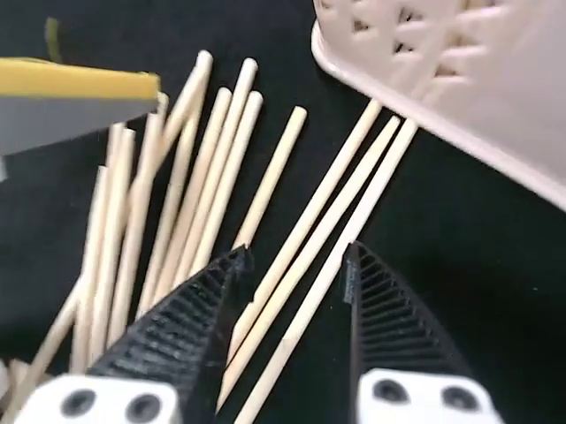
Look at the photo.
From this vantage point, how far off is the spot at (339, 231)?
The spot at (339, 231) is at a depth of 0.161 m.
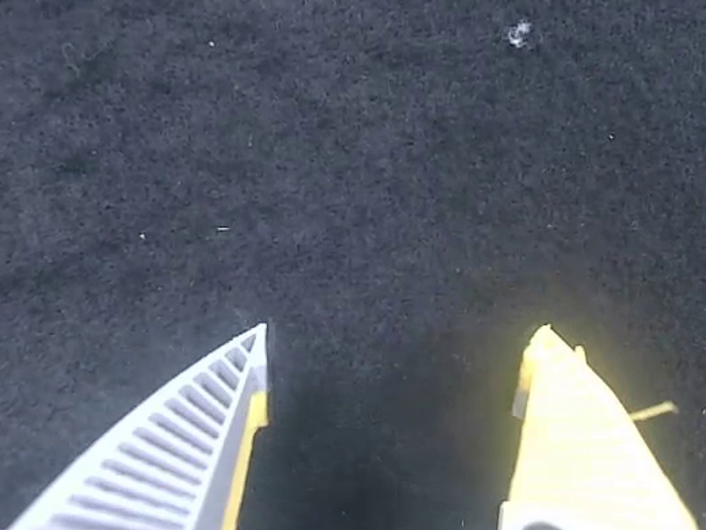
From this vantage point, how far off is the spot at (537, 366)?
The spot at (537, 366) is at a depth of 0.120 m.
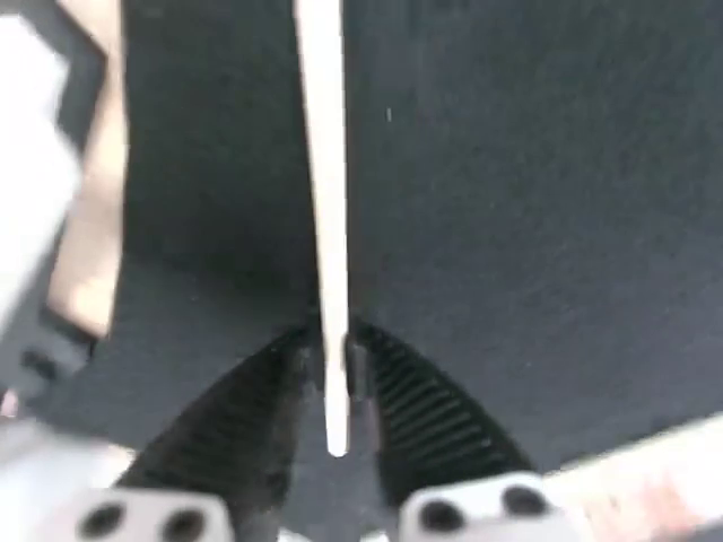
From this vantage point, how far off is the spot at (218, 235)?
The spot at (218, 235) is at a depth of 0.125 m.
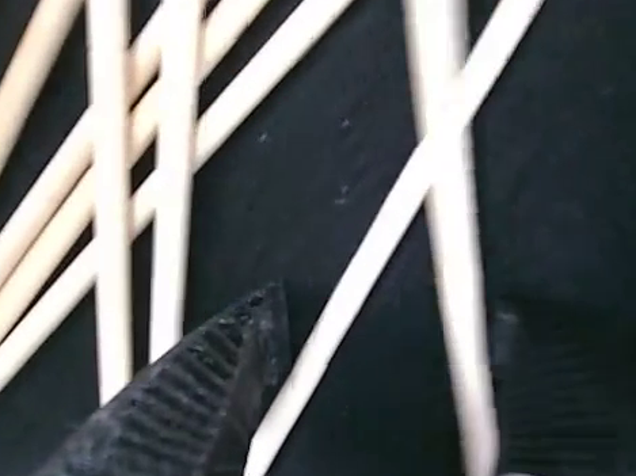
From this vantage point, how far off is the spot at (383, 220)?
The spot at (383, 220) is at a depth of 0.122 m.
